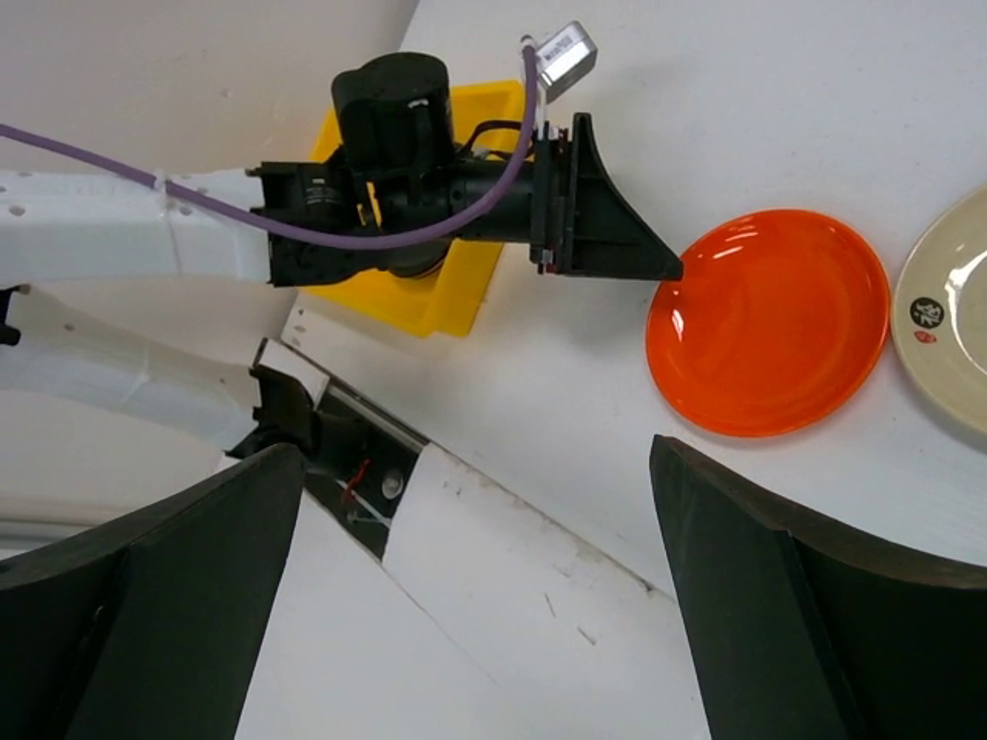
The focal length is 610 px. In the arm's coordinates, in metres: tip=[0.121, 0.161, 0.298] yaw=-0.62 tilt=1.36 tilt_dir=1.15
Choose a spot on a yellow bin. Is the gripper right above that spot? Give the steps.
Yellow bin: pixel (437, 301)
Spot straight below the gripper: (819, 552)
Gap right in the picture ~ -0.250 m
Gap up in the picture ~ 0.231 m
Picture right, in the arm's axes = (cos(yaw), sin(yaw)) = (cos(-0.62), sin(-0.62)) = (0.814, -0.581)
Picture up, in the arm's axes = (-sin(yaw), cos(yaw)) = (0.581, 0.814)
Move = gap right * picture right + gap up * picture up = -0.250 * (0.814, -0.581) + 0.231 * (0.581, 0.814) = (-0.069, 0.333) m
New position = tip + move = (0.121, 0.161) + (-0.069, 0.333) = (0.052, 0.494) m
Distance to move = sqrt((-0.069)**2 + 0.333**2) = 0.340 m
Lined up (within 0.02 m)? 0.340 >= 0.02, so no
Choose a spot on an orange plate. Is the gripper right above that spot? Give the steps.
Orange plate: pixel (768, 335)
Spot straight below the gripper: (819, 552)
Gap right in the picture ~ -0.001 m
Gap up in the picture ~ 0.133 m
Picture right, in the arm's axes = (cos(yaw), sin(yaw)) = (cos(-0.62), sin(-0.62)) = (0.814, -0.581)
Picture up, in the arm's axes = (-sin(yaw), cos(yaw)) = (0.581, 0.814)
Move = gap right * picture right + gap up * picture up = -0.001 * (0.814, -0.581) + 0.133 * (0.581, 0.814) = (0.076, 0.109) m
New position = tip + move = (0.121, 0.161) + (0.076, 0.109) = (0.197, 0.270) m
Distance to move = sqrt(0.076**2 + 0.109**2) = 0.133 m
Lined up (within 0.02 m)? 0.133 >= 0.02, so no
